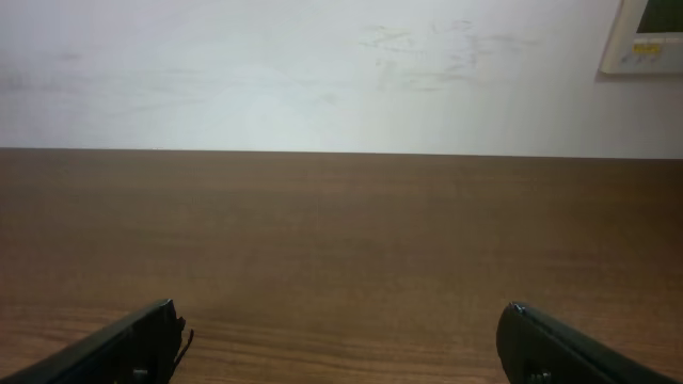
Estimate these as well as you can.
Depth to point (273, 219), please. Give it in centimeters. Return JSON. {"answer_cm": 45.2}
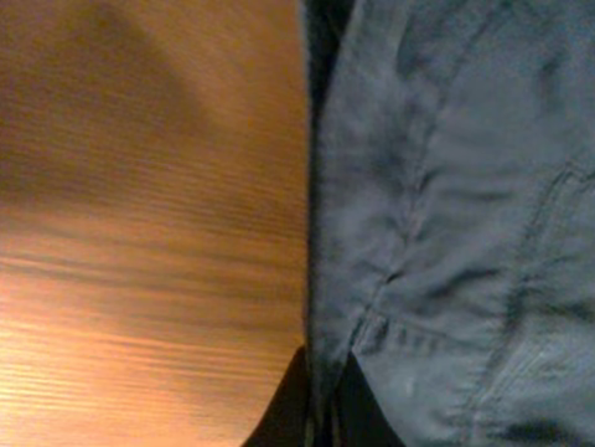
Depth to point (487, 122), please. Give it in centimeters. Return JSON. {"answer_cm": 15.3}
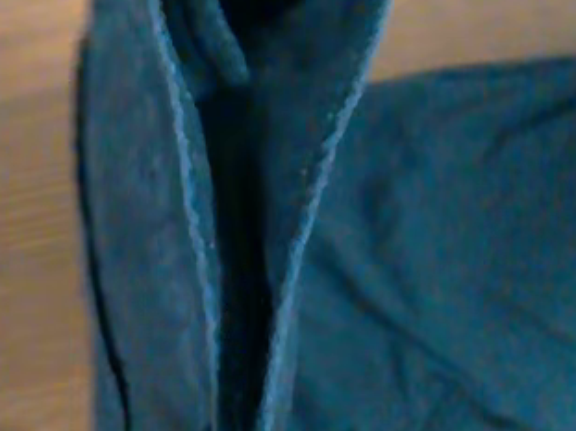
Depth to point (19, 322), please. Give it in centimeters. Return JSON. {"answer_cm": 30.4}
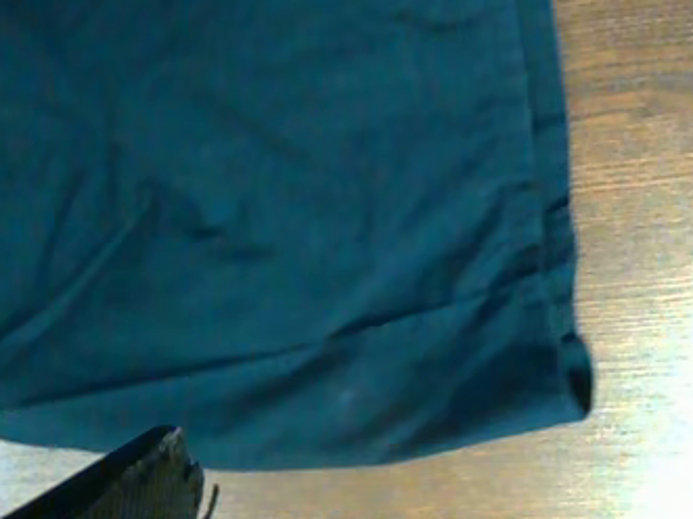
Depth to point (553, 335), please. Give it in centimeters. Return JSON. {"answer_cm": 28.4}
